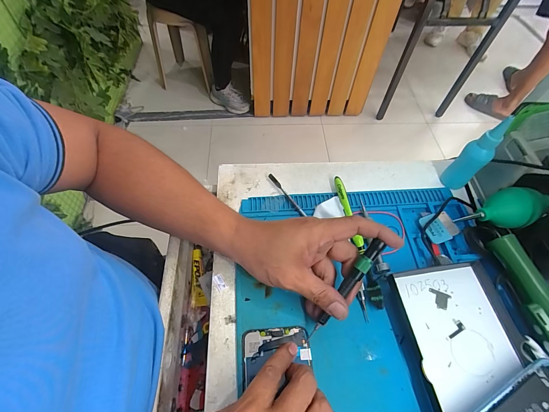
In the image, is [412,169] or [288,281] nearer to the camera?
[288,281]

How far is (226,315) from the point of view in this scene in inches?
12.70

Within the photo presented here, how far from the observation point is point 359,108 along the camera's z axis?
1.591m

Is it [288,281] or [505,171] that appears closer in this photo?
[288,281]

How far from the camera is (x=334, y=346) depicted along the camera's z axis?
1.013 ft

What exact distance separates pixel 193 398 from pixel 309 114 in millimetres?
1475

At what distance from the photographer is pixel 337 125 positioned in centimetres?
159.2

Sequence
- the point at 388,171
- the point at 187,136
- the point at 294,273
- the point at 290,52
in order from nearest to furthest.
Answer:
the point at 294,273 < the point at 388,171 < the point at 290,52 < the point at 187,136

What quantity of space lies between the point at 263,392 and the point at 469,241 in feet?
1.010

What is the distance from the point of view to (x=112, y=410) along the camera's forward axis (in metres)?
0.243

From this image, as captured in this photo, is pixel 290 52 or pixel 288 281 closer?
pixel 288 281

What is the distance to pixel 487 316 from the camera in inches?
12.41

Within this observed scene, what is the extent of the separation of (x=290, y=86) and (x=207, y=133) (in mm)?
517

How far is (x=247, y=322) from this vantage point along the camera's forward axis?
1.041ft

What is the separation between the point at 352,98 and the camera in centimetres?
152.4

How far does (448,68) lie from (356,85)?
0.659 meters

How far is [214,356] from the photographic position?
301mm

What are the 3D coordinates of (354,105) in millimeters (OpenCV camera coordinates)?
(445, -555, 1568)

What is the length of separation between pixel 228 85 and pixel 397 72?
86.3cm

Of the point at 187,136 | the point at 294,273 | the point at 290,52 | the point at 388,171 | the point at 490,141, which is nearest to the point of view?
the point at 294,273

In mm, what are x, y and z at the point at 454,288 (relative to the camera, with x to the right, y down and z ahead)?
(209, 96, 330)

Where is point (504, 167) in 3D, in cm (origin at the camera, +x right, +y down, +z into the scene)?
(29.9, -5.1, 36.9)

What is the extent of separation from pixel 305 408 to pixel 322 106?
5.042 ft
